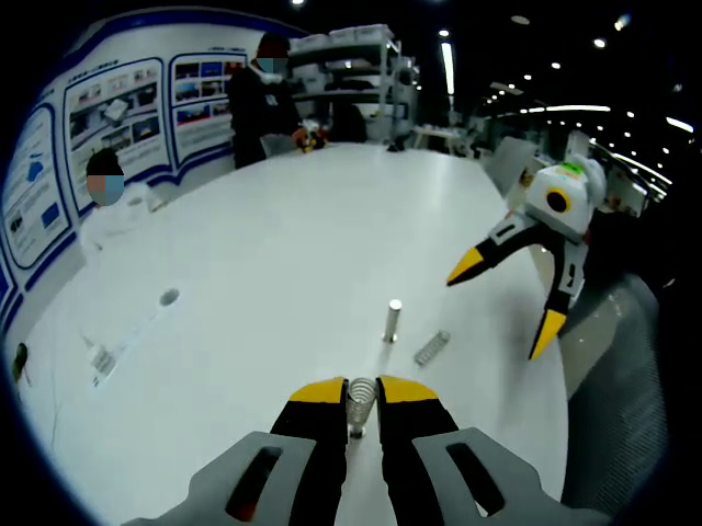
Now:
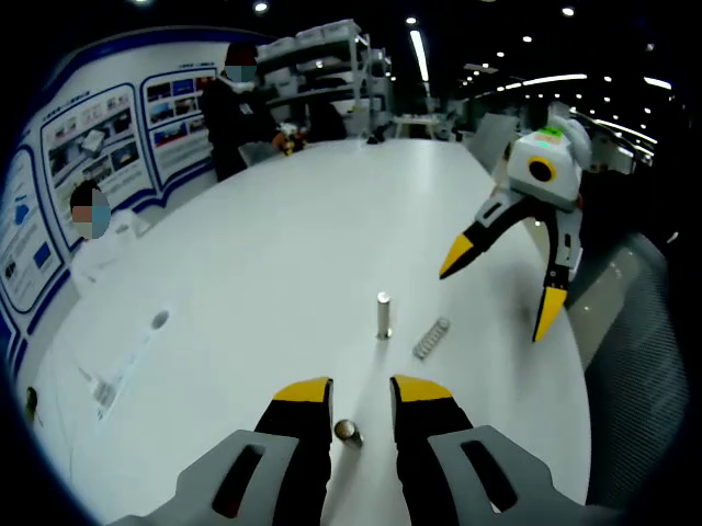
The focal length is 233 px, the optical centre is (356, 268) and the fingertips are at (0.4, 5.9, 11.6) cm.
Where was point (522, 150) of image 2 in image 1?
[542, 180]
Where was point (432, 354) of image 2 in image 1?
[431, 362]
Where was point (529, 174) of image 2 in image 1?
[545, 203]
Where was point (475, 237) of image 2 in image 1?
[486, 252]
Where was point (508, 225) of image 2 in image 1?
[518, 247]
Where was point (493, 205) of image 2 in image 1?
[506, 226]
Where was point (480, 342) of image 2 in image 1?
[477, 357]
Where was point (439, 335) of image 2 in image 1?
[439, 346]
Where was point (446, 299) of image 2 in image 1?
[449, 313]
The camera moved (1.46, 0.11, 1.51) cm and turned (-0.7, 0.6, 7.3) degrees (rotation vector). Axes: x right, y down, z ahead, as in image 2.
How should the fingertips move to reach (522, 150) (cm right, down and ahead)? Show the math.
Same point in image 1: (542, 180)
Lens distortion: too large to triangulate
Depth ≈ 15.1 cm
Right of the camera ≈ 15.1 cm
Down from the camera ≈ -10.7 cm
Offset = (right, down, depth) - fingertips = (15.1, -10.7, 15.1) - (0.4, 5.9, 11.6) = (14.7, -16.6, 3.5) cm
Between the fingers? no
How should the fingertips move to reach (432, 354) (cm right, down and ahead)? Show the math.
Same point in image 1: (431, 362)
Lens distortion: small
With the camera's turn undone = (431, 362) rotated by (0.7, -0.6, -7.3) degrees = (439, 348)
Shift in x = 439 - 432 = 7 px, too small to triangulate
Depth ≈ 21.8 cm
Right of the camera ≈ 7.8 cm
Down from the camera ≈ 8.9 cm
Offset = (right, down, depth) - fingertips = (7.8, 8.9, 21.8) - (0.4, 5.9, 11.6) = (7.4, 3.0, 10.2) cm
Between the fingers? no
